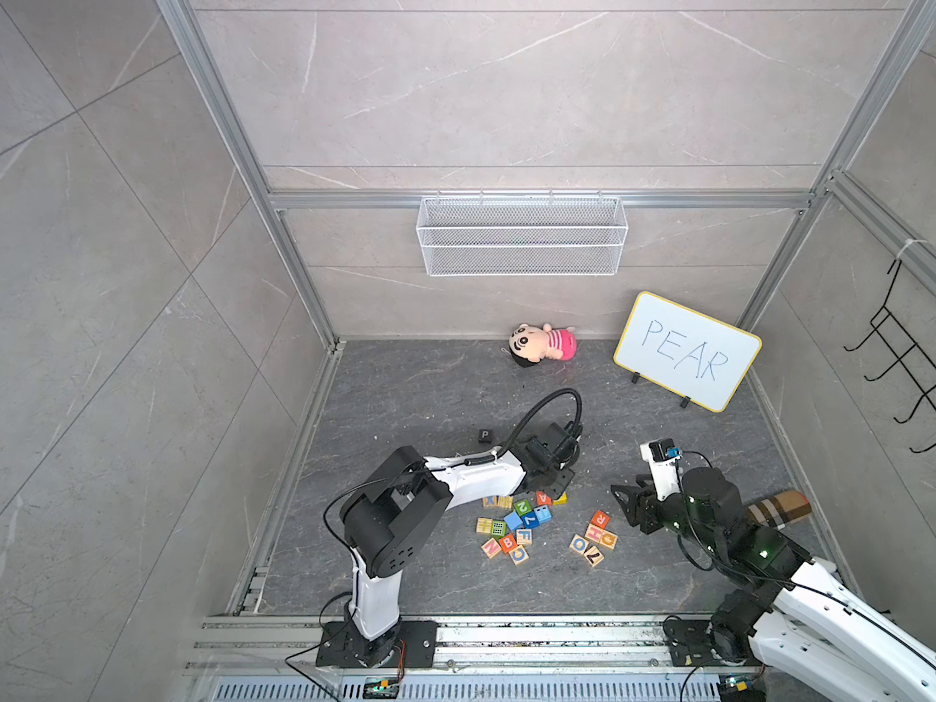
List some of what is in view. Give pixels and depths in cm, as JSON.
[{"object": "white wire mesh basket", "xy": [577, 242], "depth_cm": 95.5}, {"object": "whiteboard with yellow frame", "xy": [704, 359], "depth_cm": 102.5}, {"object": "wooden N block", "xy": [492, 547], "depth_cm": 84.9}, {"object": "wooden 7 block", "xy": [593, 556], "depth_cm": 83.7}]
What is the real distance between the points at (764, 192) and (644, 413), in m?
0.561
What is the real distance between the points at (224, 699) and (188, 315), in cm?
64.3
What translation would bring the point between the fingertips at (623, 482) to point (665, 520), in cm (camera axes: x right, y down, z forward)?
3.9, 3.2, -10.9
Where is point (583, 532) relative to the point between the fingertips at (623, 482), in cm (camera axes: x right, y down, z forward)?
-5.7, 12.6, 9.5
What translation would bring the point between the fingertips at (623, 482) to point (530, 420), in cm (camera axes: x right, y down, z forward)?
-17.2, -12.2, -7.8
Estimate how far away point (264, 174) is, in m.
0.902
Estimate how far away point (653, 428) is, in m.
1.049
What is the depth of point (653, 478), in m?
0.684
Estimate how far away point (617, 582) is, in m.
0.823
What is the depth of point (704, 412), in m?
1.073
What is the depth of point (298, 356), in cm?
111.0
